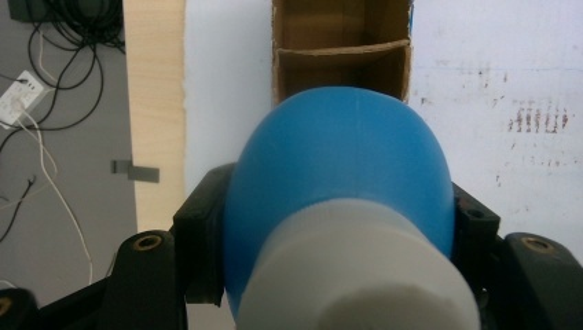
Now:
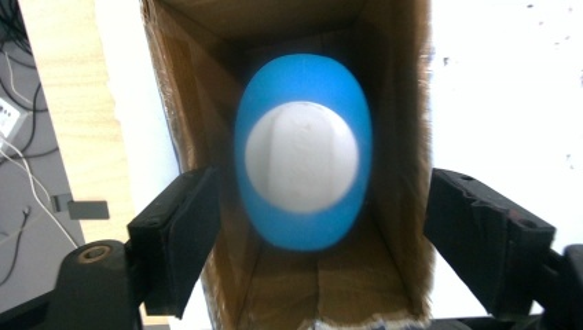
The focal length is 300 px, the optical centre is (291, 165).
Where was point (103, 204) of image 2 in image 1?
[156, 170]
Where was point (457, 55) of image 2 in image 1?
[431, 97]
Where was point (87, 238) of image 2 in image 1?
[137, 196]
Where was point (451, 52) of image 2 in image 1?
[427, 94]
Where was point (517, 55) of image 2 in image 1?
[470, 103]
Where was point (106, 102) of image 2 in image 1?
[174, 94]
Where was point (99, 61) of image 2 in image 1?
[175, 63]
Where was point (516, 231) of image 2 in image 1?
on the gripper
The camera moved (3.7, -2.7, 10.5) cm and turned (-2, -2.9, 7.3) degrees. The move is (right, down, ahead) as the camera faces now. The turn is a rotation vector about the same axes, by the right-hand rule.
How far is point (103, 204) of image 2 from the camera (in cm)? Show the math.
In image 1: (156, 170)
Lens distortion: small
With the camera's turn undone = (156, 170) rotated by (2, 2.9, -7.3) degrees = (175, 175)
Shift in x = 175 - 103 = 72 px
Pixels from centre = 175 - 291 = -116 px
Depth = (focal length * move right - pixels from centre * move ahead) / shift = (300 * 3.7 - (-116) * 10.5) / 72 = (1110 - (-1218)) / 72 = 2328 / 72 = 32.3 cm
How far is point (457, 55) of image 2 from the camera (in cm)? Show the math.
In image 1: (431, 97)
Lens distortion: small
With the camera's turn undone = (431, 97) rotated by (2, 2.9, -7.3) degrees = (440, 65)
Shift in x = 440 - 457 = -17 px
Pixels from centre = 440 - 291 = 149 px
Depth = (focal length * move right - pixels from centre * move ahead) / shift = (300 * 3.7 - 149 * 10.5) / (-17) = (1110 - 1564.5) / (-17) = -454.5 / (-17) = 26.7 cm
